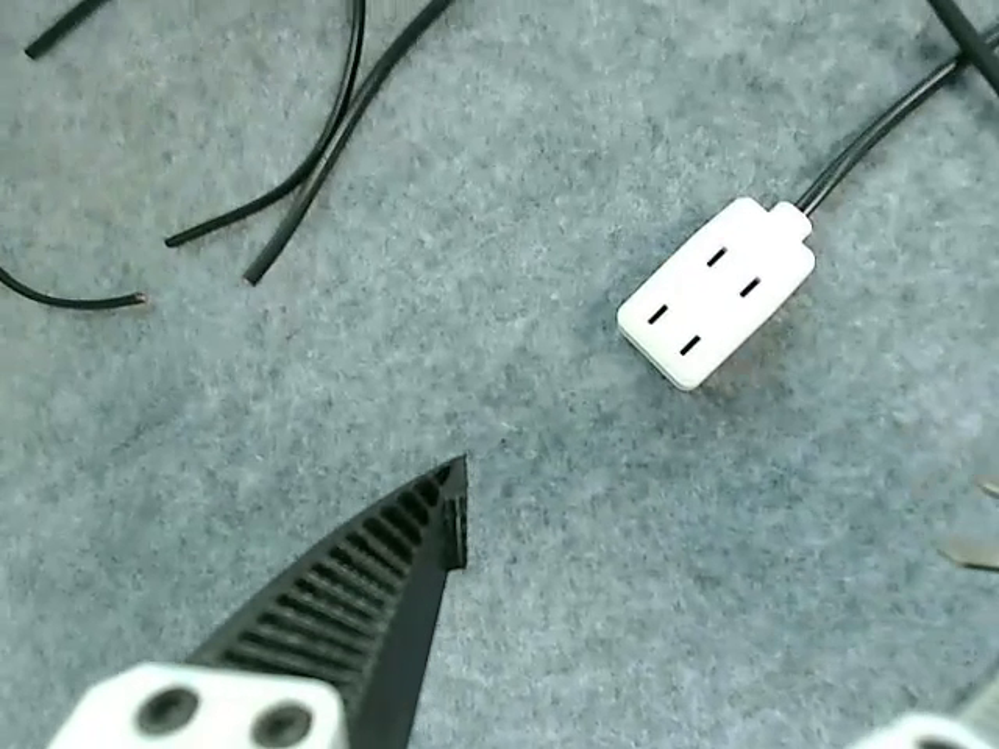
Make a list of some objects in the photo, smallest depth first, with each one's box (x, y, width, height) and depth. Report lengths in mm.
- black cable: [929, 0, 70, 95]; 181 mm
- white power outlet: [618, 198, 197, 192]; 185 mm
- metal prong: [940, 537, 59, 36]; 186 mm
- black cable: [796, 23, 203, 192]; 192 mm
- black cable: [0, 268, 147, 43]; 270 mm

